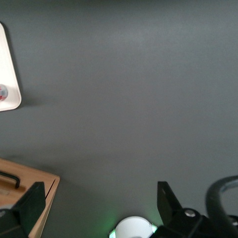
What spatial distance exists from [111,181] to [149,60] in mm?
431

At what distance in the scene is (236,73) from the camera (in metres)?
0.65

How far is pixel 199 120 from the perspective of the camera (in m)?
0.67

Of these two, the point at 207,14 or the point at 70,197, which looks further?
the point at 70,197

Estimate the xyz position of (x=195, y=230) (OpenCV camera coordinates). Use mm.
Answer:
(34, 49, 84)

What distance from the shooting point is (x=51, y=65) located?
582 mm

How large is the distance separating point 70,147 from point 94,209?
254 mm

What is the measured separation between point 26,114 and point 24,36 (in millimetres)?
238

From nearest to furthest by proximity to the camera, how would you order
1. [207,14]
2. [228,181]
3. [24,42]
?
[228,181] → [24,42] → [207,14]

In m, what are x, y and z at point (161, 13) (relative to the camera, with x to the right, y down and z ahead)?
(0.129, -0.323, 0.584)

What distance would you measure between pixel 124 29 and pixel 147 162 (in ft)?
1.46

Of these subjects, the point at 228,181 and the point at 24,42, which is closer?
the point at 228,181

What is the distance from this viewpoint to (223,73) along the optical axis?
0.64 m

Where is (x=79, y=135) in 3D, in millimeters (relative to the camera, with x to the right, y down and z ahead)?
(-132, 56, 634)

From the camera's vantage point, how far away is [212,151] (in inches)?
27.28

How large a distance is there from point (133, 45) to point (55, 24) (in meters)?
0.24

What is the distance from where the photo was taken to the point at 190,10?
1.941ft

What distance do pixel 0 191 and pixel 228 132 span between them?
73.2 centimetres

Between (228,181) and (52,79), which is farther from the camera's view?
(52,79)

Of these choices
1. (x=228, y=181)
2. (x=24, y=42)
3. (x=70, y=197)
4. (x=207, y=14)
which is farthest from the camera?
(x=70, y=197)

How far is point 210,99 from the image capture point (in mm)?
654

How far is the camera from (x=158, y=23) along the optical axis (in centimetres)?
58.9

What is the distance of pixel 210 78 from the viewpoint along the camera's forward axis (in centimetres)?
64.0
